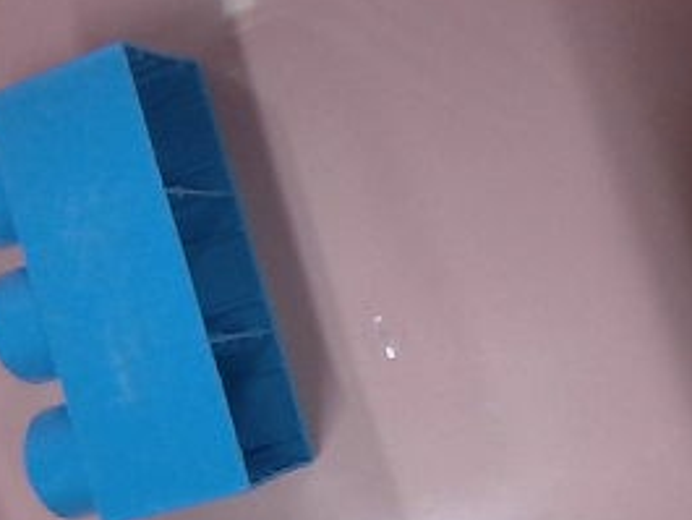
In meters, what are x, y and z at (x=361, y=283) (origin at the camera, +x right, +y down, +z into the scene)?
(0.004, 0.005, 0.272)

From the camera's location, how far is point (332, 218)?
10.80 inches

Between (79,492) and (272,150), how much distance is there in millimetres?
86

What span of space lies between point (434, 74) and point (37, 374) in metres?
0.109

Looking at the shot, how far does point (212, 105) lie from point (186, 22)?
20mm

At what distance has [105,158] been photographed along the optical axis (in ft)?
0.845

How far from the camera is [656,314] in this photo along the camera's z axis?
9.76 inches

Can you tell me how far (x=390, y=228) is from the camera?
26.9 cm

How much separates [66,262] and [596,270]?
11.1 centimetres

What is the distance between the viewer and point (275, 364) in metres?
0.272

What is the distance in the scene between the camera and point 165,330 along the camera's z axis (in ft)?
0.830

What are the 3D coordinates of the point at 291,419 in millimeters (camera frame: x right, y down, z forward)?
(-12, 36, 272)

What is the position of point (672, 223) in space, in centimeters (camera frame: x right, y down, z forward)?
(6.7, -0.8, 24.6)

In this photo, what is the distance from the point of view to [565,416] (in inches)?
10.06

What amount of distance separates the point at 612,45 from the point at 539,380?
0.234 ft

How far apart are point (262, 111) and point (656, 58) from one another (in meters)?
0.089

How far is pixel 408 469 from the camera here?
0.269m

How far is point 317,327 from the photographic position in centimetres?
27.6
